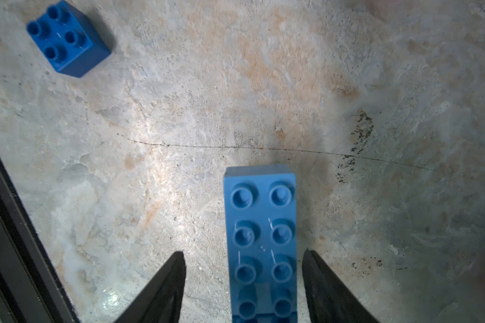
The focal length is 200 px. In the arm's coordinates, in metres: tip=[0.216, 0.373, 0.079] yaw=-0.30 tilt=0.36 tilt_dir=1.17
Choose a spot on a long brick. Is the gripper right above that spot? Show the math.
Long brick: at (260, 229)
Where the gripper would land: (239, 262)
Error right in the image ~ 0.009 m
Error up in the image ~ 0.019 m
Image right, in the arm's axes = (cos(yaw), sin(yaw)) = (cos(-0.30), sin(-0.30)) = (0.955, -0.296)
Image up, in the arm's axes = (-sin(yaw), cos(yaw)) = (0.296, 0.955)
Move = error right * image right + error up * image up = 0.009 * (0.955, -0.296) + 0.019 * (0.296, 0.955) = (0.014, 0.015) m
New position = tip + move = (0.216, 0.373) + (0.014, 0.015) = (0.230, 0.388) m
Distance to move = sqrt(0.014**2 + 0.015**2) = 0.021 m
Lined up (within 0.02 m)? 0.021 >= 0.02, so no
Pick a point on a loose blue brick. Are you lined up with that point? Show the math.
Loose blue brick: at (66, 38)
Where the gripper would land: (239, 262)
Error right in the image ~ -0.110 m
Error up in the image ~ 0.112 m
Image right, in the arm's axes = (cos(yaw), sin(yaw)) = (cos(-0.30), sin(-0.30)) = (0.955, -0.296)
Image up, in the arm's axes = (-sin(yaw), cos(yaw)) = (0.296, 0.955)
Move = error right * image right + error up * image up = -0.110 * (0.955, -0.296) + 0.112 * (0.296, 0.955) = (-0.072, 0.140) m
New position = tip + move = (0.216, 0.373) + (-0.072, 0.140) = (0.144, 0.513) m
Distance to move = sqrt((-0.072)**2 + 0.140**2) = 0.157 m
Lined up (within 0.02 m)? 0.157 >= 0.02, so no
